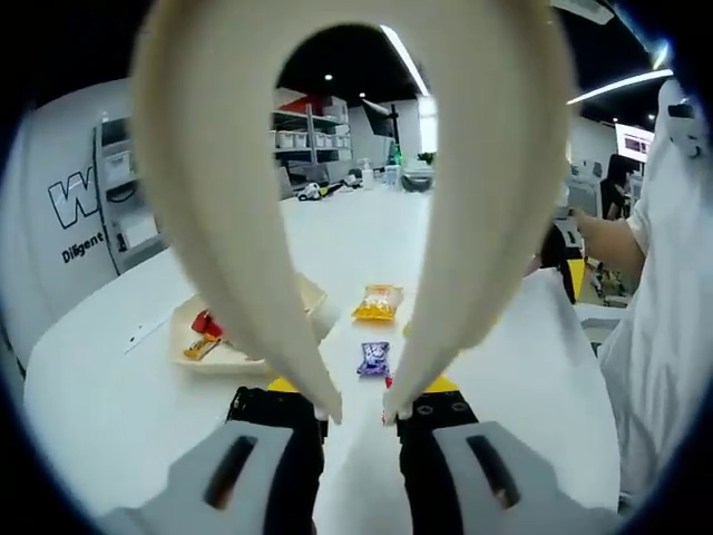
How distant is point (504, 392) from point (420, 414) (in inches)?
5.52

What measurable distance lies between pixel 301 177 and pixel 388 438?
3666mm

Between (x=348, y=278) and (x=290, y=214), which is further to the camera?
(x=290, y=214)

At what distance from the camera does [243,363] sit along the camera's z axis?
165mm

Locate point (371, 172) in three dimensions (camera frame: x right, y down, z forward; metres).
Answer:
(0.057, -0.551, 1.294)

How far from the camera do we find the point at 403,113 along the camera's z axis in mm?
4111

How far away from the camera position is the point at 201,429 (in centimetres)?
12.7

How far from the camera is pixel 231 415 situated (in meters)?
0.14

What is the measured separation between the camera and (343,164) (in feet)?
10.49

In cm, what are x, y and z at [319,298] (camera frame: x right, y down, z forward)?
(-4.9, 3.6, 26.8)

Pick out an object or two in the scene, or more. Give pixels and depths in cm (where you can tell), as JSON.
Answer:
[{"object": "yellow snack packet", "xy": [378, 302], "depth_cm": 26.2}, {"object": "purple packet", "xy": [372, 358], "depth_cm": 19.8}, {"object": "shallow cream container", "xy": [184, 334], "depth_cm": 22.4}, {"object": "white counter", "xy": [111, 379]}]

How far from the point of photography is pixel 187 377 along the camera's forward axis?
17.9cm

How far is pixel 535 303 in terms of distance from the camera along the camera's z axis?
244mm

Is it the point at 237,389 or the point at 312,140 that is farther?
the point at 312,140

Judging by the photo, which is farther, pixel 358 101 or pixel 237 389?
pixel 358 101

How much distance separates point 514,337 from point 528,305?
0.07 m

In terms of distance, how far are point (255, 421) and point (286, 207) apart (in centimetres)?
108.1

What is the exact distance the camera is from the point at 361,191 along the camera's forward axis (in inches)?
50.86
